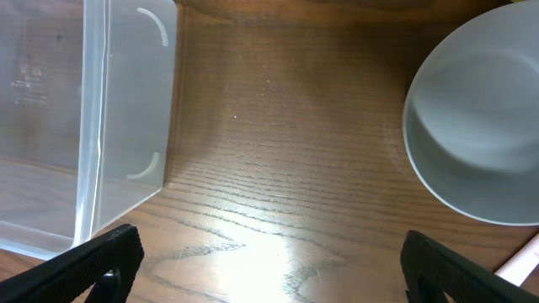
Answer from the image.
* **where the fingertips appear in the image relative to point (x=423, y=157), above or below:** Below
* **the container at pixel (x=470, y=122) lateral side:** Right
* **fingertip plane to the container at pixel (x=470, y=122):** 109 mm
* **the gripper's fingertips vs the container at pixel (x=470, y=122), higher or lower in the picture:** Lower
